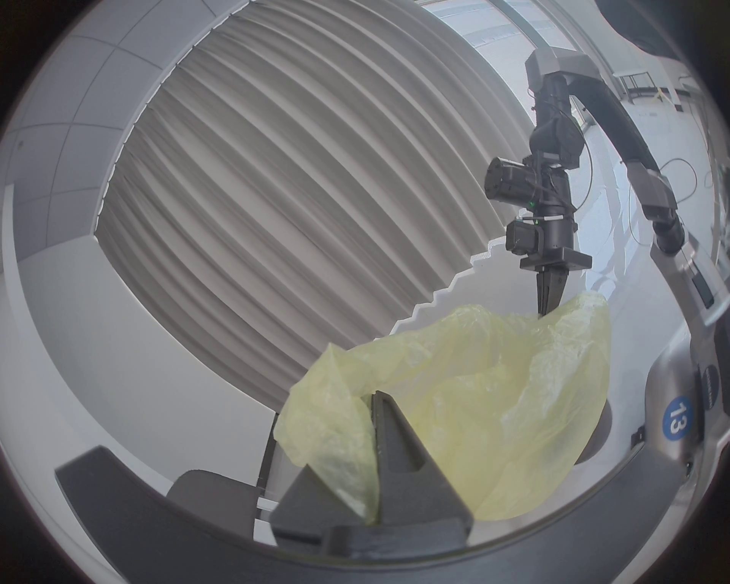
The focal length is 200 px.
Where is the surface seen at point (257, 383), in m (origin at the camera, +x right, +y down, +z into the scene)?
(-1.024, 0.852, 1.618)

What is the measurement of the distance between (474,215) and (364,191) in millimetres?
781

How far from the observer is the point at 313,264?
1.278 meters

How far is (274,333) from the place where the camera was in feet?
4.811

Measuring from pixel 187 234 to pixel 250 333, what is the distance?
0.893 metres

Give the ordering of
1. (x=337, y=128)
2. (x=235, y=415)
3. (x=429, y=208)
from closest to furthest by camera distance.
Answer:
(x=337, y=128) → (x=429, y=208) → (x=235, y=415)

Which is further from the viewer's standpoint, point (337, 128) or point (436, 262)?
point (436, 262)

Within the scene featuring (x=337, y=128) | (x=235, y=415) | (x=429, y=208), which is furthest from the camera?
(x=235, y=415)

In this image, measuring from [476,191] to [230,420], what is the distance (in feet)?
8.675

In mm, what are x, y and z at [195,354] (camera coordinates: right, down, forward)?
(-1619, 589, 1466)

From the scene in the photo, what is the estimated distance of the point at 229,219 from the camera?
110.7cm

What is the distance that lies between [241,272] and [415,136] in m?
1.453

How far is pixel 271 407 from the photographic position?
69.49 inches

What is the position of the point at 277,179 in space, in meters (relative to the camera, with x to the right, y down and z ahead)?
(-0.536, -0.686, 1.032)

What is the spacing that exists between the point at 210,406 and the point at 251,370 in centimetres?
51.3

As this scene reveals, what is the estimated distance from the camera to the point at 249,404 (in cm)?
162.6

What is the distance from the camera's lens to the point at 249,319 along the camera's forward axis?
1.372m

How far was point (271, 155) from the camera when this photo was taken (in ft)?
3.182

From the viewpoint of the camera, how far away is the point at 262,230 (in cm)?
114.9

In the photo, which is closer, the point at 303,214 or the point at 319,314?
the point at 303,214

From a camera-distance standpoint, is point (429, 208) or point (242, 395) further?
point (242, 395)

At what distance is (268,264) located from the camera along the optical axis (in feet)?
4.052

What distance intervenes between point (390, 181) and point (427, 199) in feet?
0.848
